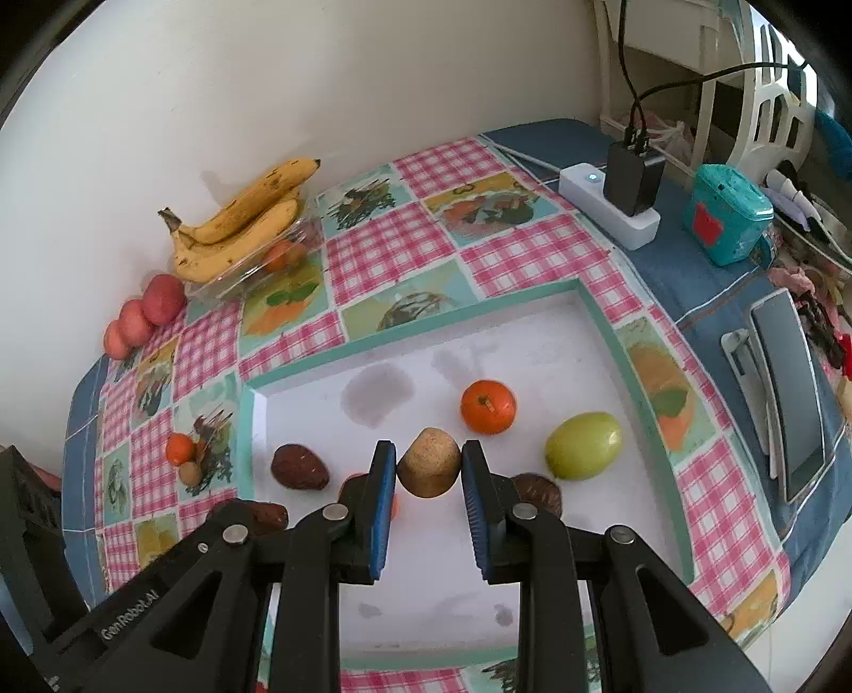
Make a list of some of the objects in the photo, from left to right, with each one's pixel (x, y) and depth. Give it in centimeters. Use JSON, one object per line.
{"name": "red apple", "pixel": [163, 299], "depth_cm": 36.7}
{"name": "yellow banana", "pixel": [197, 263], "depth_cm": 30.1}
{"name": "clear plastic container", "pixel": [245, 274], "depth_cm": 31.8}
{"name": "yellow banana", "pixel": [260, 194], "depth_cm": 30.3}
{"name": "dark brown fruit", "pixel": [294, 466], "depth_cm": 21.4}
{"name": "white tray", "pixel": [431, 604], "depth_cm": 17.6}
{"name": "dark brown fruit", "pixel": [538, 490], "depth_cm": 16.6}
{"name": "white power strip", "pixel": [582, 184], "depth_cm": 27.4}
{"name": "green mango", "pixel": [583, 445], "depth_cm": 16.7}
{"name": "black power adapter", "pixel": [632, 179], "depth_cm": 20.8}

